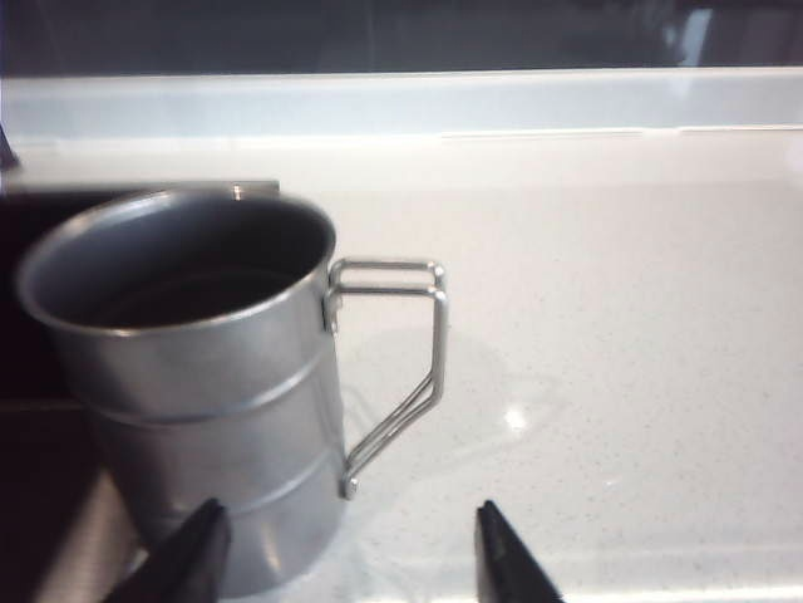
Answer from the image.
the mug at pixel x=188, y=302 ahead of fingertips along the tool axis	100 mm
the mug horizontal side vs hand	left
